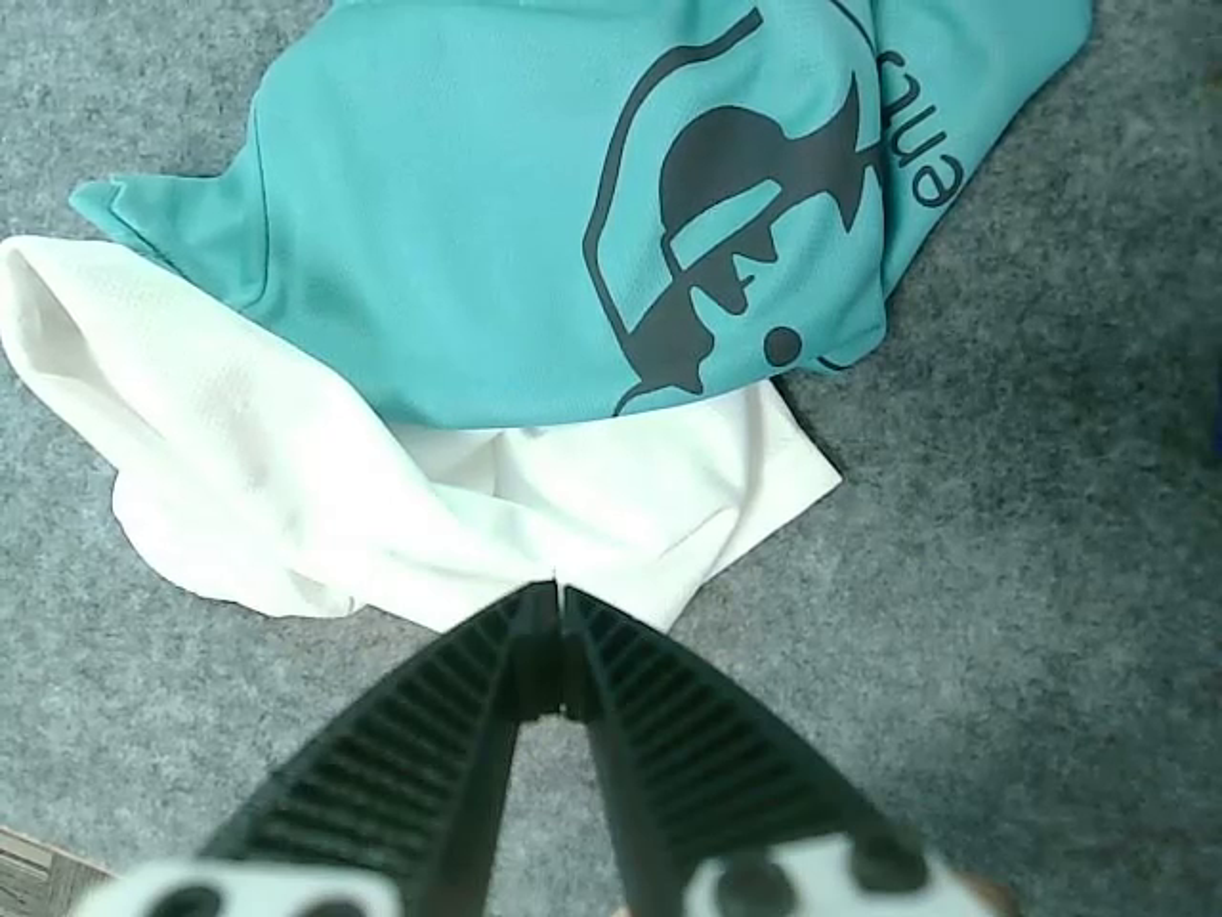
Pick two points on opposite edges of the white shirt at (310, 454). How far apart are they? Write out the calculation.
Actual size ≈ 17.7 cm
Endpoints: (38, 397), (752, 547)
Size in pixels = √((752 - 38)² + (547 - 397)²) = 730 px
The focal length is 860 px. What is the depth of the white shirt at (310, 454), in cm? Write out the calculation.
Depth = focal length · actual size / size in pixels = 860 · 17.7 / 730 = 20.9 cm
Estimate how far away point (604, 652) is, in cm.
11.6
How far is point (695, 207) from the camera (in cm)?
21.2
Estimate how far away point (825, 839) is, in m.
0.080
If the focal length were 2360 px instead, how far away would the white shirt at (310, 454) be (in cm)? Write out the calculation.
Depth = focal length · actual size / size in pixels = 2360 · 17.7 / 730 = 57.2 cm
